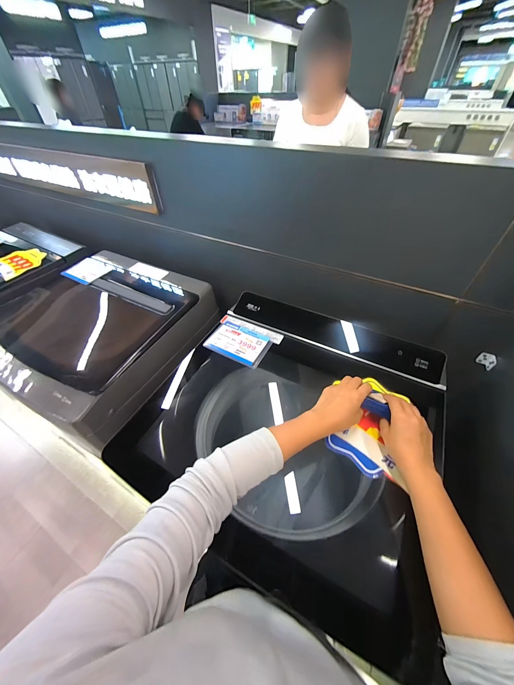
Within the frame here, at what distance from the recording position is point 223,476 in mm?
344

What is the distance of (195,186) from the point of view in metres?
0.854

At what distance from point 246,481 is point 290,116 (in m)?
1.650

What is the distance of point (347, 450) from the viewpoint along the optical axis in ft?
1.522

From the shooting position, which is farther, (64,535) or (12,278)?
(64,535)

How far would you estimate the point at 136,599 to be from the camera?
0.205 metres

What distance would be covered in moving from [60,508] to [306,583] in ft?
4.597

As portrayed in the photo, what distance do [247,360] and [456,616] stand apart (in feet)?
1.628

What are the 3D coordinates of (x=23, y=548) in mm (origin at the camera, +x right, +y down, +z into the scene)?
(-1098, 970, 1167)

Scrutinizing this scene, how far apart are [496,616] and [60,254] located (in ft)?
4.848

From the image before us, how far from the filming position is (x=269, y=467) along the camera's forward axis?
1.243 feet

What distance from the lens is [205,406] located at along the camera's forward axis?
2.180 ft

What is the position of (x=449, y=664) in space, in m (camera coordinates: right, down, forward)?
(0.211, 0.353, 0.272)

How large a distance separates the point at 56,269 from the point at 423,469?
4.556 ft

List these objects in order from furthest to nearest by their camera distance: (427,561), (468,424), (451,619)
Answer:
(468,424) > (427,561) > (451,619)

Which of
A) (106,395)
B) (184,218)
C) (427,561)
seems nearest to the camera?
(427,561)

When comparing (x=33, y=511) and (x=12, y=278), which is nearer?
(x=12, y=278)

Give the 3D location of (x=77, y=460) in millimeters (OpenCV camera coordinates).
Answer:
(-1076, 705, 1488)

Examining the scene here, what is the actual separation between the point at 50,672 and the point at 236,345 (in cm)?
53.5

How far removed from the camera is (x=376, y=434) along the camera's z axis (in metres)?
0.479

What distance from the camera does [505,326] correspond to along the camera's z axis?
1.984 feet

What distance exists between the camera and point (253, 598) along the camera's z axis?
365 mm

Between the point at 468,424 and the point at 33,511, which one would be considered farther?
the point at 33,511
